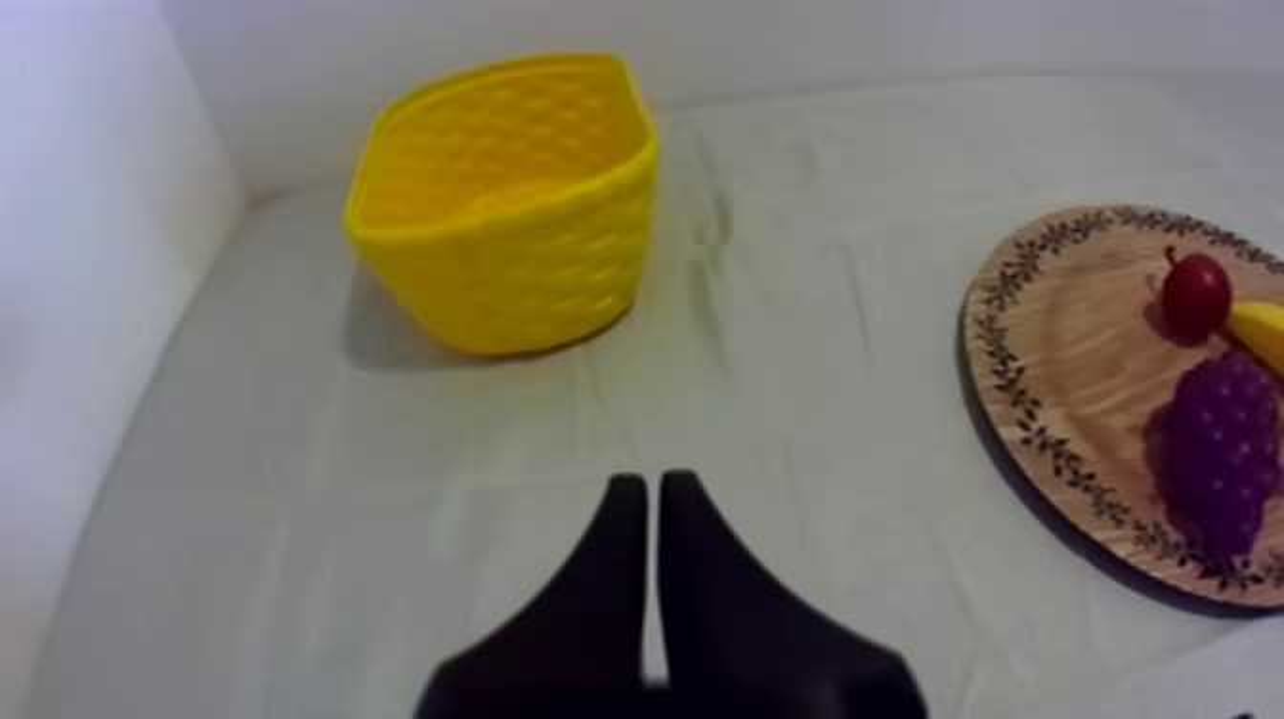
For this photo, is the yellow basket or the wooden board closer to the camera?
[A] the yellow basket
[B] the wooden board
[B] the wooden board
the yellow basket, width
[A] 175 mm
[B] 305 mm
[A] 175 mm
